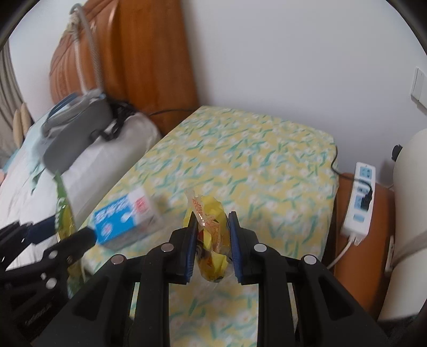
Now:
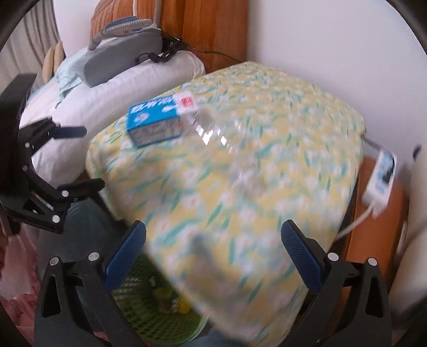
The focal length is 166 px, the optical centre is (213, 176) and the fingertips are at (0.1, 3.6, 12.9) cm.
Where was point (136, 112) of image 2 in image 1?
[100, 223]
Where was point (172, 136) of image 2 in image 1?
[139, 238]
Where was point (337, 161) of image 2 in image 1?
[305, 217]
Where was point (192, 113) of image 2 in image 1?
[148, 219]
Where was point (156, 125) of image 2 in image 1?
[121, 236]
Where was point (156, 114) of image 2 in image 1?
[118, 226]
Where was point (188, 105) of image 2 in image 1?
[142, 210]
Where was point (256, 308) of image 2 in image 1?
out of view
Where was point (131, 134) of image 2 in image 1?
[105, 245]
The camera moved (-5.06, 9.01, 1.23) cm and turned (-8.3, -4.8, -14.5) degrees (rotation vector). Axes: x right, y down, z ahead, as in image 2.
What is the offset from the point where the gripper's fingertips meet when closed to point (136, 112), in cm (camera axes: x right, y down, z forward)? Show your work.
Same point in image 1: (100, 223)
Lens distortion: too large to triangulate
Depth ≈ 20.9 cm
Right of the camera ≈ -11.2 cm
Down from the camera ≈ -9.2 cm
Offset = (right, down, depth) - fingertips = (-11.2, -9.2, 20.9) - (0.1, 3.6, 12.9) = (-11.3, -12.8, 8.0) cm
If I closed now, would that point be between the fingertips? no
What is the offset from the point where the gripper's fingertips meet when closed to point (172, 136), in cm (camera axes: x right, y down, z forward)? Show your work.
Same point in image 1: (139, 238)
Lens distortion: too large to triangulate
Depth ≈ 22.7 cm
Right of the camera ≈ -5.8 cm
Down from the camera ≈ -5.7 cm
Offset = (right, down, depth) - fingertips = (-5.8, -5.7, 22.7) - (0.1, 3.6, 12.9) = (-5.9, -9.3, 9.8) cm
If I closed now, would that point be between the fingertips? no
